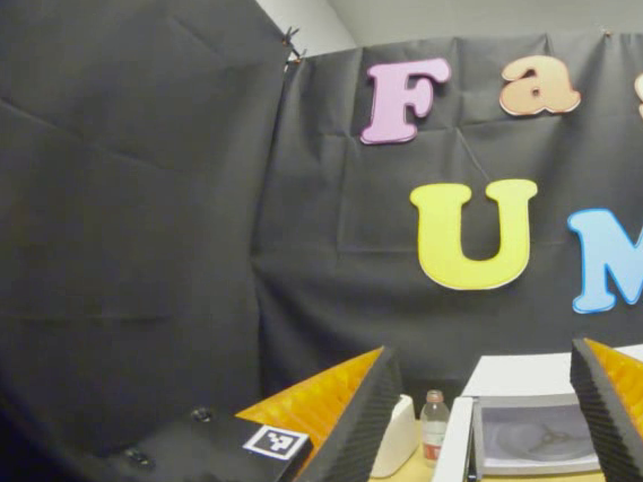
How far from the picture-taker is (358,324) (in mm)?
983

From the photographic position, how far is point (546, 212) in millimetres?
803

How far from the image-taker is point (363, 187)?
42.10 inches

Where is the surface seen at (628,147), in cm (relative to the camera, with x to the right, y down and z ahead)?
(83.0, -28.4, 69.5)

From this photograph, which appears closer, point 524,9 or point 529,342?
point 529,342

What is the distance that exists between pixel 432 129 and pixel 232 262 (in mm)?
764

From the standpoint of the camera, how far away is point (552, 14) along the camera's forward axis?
1704mm

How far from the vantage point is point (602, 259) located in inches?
28.06

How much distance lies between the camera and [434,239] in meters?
0.925

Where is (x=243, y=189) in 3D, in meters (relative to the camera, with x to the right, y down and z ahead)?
(-0.258, -0.172, 1.140)

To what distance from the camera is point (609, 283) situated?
701mm

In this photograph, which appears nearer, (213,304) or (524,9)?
(213,304)

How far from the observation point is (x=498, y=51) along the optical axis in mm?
954

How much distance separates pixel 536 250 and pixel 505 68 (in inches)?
26.91

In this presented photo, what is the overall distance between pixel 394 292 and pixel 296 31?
1.326 metres

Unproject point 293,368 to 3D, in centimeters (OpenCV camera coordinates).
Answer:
(-12.2, 43.8, 106.7)

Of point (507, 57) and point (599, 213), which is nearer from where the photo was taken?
point (599, 213)

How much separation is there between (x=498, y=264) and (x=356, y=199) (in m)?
0.464

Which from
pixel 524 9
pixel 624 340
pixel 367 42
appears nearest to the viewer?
pixel 624 340

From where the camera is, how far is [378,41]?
2.701 metres

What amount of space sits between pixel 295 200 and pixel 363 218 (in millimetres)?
242

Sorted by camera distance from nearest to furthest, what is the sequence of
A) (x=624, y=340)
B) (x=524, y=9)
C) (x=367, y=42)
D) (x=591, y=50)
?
(x=624, y=340)
(x=591, y=50)
(x=524, y=9)
(x=367, y=42)

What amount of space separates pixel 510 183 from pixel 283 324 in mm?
813
